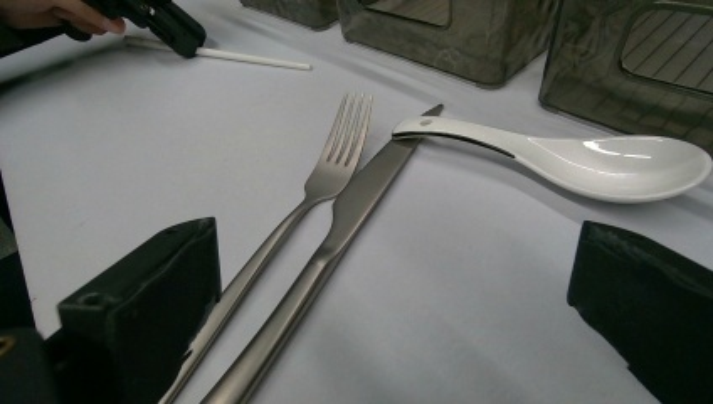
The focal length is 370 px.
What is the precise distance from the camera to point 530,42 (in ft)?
0.73

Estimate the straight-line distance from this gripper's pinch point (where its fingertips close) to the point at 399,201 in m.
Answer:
0.07

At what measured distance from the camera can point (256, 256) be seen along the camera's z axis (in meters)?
0.17

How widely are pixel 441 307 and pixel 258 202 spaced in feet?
0.36

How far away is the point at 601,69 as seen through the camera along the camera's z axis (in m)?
0.17

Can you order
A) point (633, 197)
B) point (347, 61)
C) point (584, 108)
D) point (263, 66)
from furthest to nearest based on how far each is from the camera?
1. point (263, 66)
2. point (347, 61)
3. point (584, 108)
4. point (633, 197)

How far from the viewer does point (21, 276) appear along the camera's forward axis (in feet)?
0.63

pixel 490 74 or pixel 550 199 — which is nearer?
pixel 550 199

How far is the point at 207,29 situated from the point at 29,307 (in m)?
0.31

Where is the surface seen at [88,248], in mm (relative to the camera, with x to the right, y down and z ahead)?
(-145, 25, 197)

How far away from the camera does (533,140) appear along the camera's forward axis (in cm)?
17.2

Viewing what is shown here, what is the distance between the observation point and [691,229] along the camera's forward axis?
0.14 m

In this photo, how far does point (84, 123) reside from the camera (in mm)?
294

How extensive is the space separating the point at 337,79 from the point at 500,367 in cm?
21.3

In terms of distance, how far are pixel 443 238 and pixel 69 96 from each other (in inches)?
14.38

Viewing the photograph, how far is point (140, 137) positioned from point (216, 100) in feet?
0.20

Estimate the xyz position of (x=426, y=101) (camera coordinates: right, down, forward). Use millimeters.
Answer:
(44, -63, 229)

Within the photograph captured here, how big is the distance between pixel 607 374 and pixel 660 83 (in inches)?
4.86

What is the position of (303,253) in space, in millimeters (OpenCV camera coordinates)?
(-24, 24, 168)

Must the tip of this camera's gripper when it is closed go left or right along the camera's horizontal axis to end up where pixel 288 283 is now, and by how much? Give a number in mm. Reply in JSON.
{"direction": "left", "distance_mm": 38}

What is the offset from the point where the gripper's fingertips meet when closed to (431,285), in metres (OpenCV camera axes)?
(0.021, 0.027, 0.034)

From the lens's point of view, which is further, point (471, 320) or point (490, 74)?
point (490, 74)

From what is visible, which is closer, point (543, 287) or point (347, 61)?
point (543, 287)

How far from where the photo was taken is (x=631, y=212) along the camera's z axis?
152 millimetres

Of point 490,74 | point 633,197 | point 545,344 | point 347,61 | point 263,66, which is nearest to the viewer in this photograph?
point 545,344

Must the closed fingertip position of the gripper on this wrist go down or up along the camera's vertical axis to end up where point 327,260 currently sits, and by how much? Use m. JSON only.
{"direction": "down", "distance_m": 0.019}

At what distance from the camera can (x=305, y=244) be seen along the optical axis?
17.1 cm
